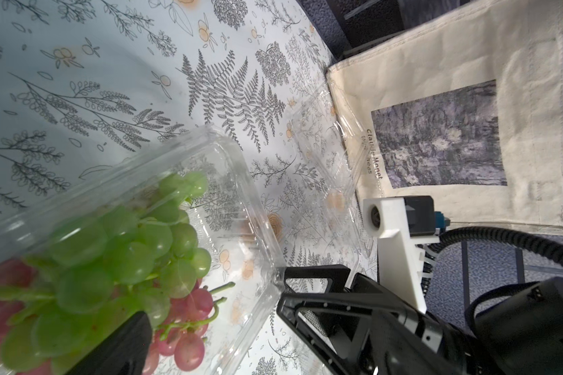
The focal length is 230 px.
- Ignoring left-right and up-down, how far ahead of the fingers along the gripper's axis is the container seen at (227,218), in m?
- Something like 0.133m.
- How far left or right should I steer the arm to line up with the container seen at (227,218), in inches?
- Maybe 1.2in to the left.
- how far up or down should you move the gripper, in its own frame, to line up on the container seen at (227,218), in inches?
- The gripper should go 1.6in down.
